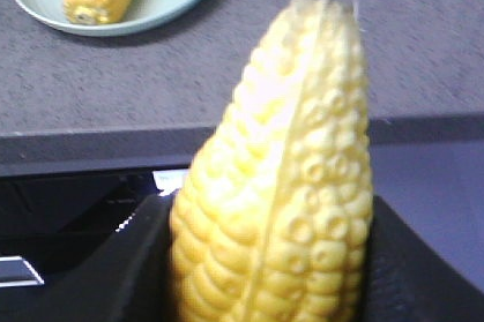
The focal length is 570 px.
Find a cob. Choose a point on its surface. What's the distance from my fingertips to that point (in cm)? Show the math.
Where the fingertips would meet: pixel (268, 238), depth ~ 12.0 cm
Cob: pixel (270, 219), depth ~ 9.0 cm
Ahead = object depth - fingertip depth = 9.0 - 12.0 = -3.0 cm
Right of the fingertips ~ 0.0 cm
Down from the fingertips ~ -1.0 cm
Distance = sqrt(ahead**2 + right**2 + down**2) = sqrt((-3.0)**2 + 0.0**2 + (-1.0)**2) = 3.2 cm
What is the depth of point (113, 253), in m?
0.090
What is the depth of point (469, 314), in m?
0.076
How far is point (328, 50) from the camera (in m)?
0.095
